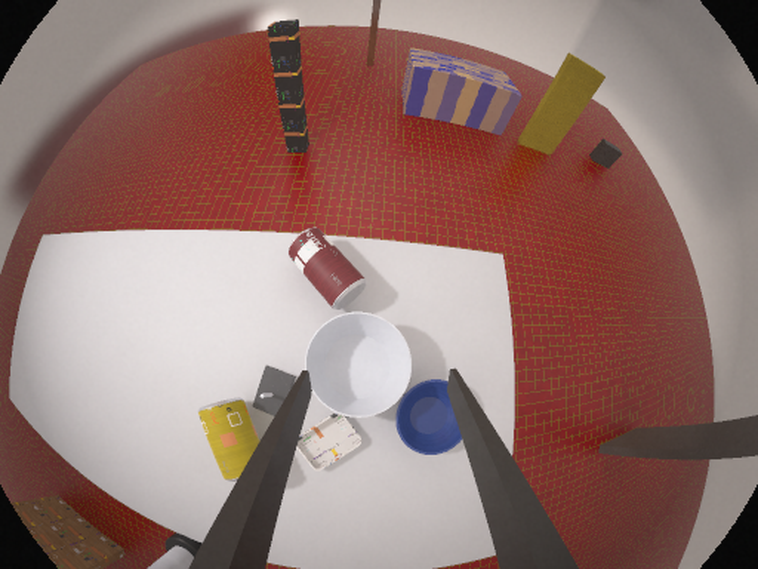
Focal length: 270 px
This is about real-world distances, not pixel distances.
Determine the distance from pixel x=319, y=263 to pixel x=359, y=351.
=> 145mm
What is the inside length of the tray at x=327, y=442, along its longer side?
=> 81mm
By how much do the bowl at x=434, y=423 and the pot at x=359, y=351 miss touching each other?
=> 14mm
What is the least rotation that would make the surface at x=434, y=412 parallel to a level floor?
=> 0 degrees
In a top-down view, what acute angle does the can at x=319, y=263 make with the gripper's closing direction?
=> 48 degrees
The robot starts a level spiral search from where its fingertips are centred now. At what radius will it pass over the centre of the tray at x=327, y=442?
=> 103mm
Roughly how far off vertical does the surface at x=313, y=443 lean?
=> 90 degrees
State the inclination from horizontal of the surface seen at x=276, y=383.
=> 0 degrees
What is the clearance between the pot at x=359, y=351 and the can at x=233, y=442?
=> 107mm
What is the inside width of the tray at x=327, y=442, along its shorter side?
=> 55mm
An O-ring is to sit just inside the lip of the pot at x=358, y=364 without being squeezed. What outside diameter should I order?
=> 136mm
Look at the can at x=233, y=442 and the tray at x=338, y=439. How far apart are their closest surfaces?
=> 46mm
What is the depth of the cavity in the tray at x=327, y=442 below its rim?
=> 13mm
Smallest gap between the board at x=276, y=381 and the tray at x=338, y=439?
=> 35mm
